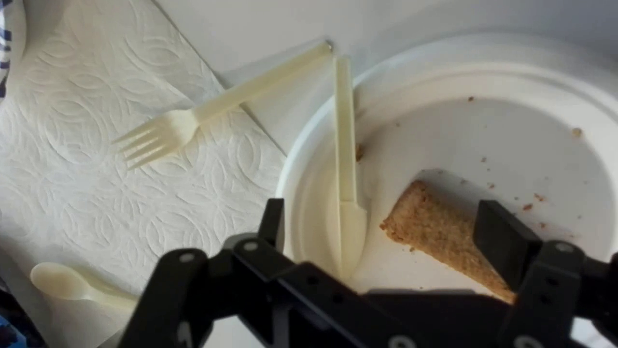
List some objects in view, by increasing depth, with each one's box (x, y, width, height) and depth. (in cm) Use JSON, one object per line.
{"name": "white plate", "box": [277, 34, 341, 258], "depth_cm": 18.5}
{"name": "blue white patterned bowl", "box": [0, 0, 26, 101], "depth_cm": 20.0}
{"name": "brown snack bar", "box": [380, 180, 135, 123], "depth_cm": 20.3}
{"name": "white paper towel", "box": [0, 0, 283, 348], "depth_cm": 22.7}
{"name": "beige plastic fork", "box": [112, 42, 220, 128], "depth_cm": 23.4}
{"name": "beige plastic spoon", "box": [30, 262, 108, 49], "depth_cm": 29.8}

